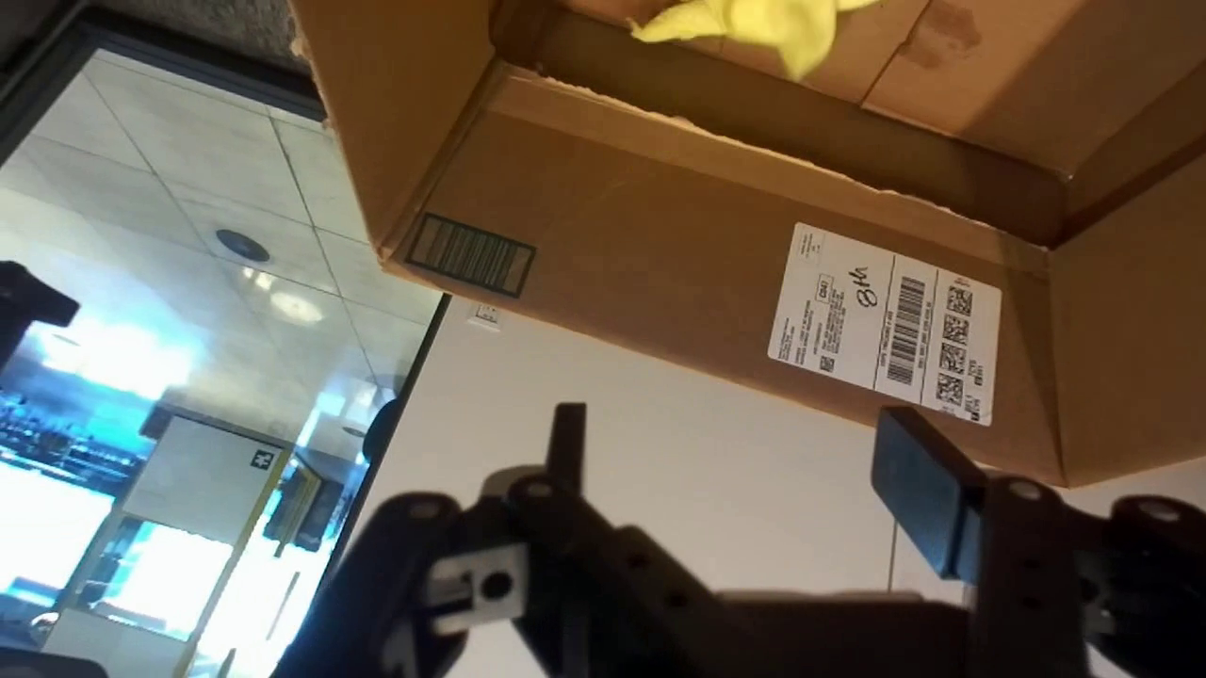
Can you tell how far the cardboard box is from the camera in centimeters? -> 45.5
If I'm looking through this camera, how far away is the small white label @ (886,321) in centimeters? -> 44.9
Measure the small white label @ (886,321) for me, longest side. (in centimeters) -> 14.7
